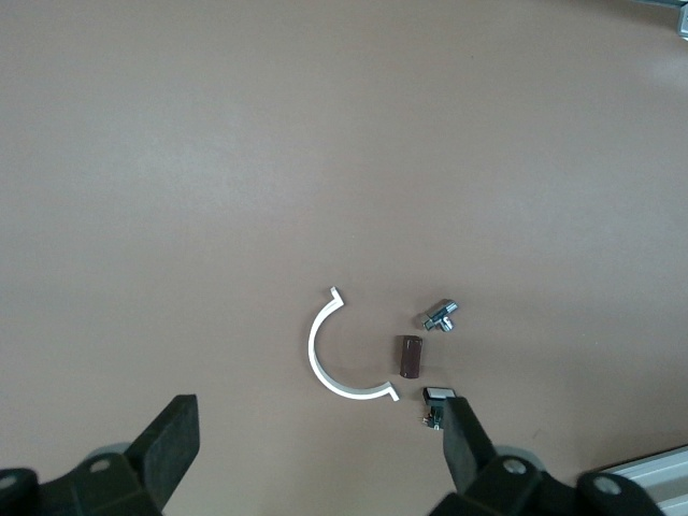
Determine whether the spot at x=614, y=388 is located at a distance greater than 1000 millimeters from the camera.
No

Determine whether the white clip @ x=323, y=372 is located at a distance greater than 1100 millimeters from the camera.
No

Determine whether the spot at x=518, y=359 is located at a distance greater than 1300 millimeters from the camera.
No

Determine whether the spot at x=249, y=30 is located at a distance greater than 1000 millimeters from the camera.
No

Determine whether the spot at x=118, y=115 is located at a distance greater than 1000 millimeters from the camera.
No

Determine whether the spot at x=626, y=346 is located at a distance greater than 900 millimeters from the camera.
No

